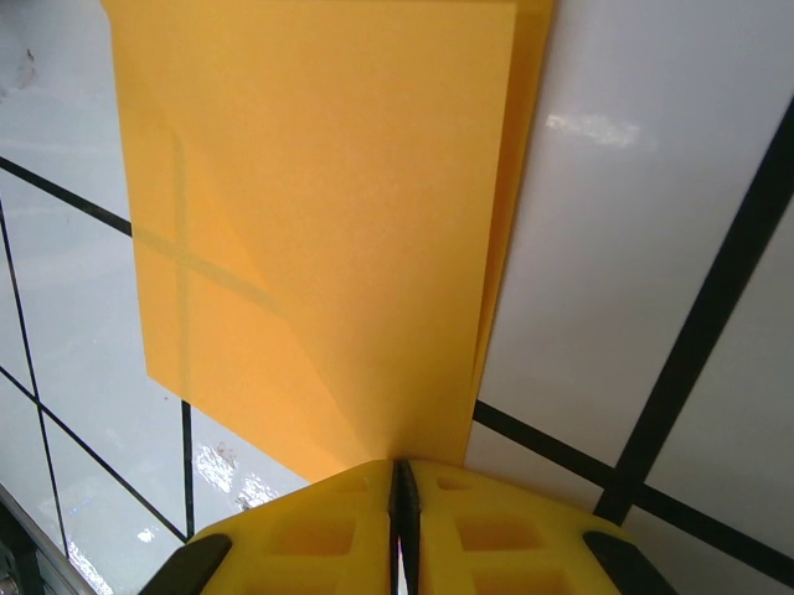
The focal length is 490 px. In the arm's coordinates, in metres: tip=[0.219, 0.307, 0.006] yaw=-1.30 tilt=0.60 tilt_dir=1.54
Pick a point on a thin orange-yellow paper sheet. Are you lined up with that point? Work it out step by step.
Thin orange-yellow paper sheet: pixel (324, 149)
Going straight down, the gripper lands at: (408, 482)
Offset right in the image ≈ -0.012 m
Offset up in the image ≈ 0.060 m
Image right, in the arm's axes = (cos(yaw), sin(yaw)) = (cos(-1.30), sin(-1.30)) = (0.267, -0.964)
Image up, in the arm's axes = (-sin(yaw), cos(yaw)) = (0.964, 0.267)
Move = offset right × image right + offset up × image up = -0.012 × (0.267, -0.964) + 0.060 × (0.964, 0.267) = (0.055, 0.028) m
Target = tip + move = (0.219, 0.307) + (0.055, 0.028) = (0.274, 0.335) m
Distance to move = √(0.055² + 0.028²) = 0.062 m
Lined up (within 0.02 m)? 0.062 ≥ 0.02, so no
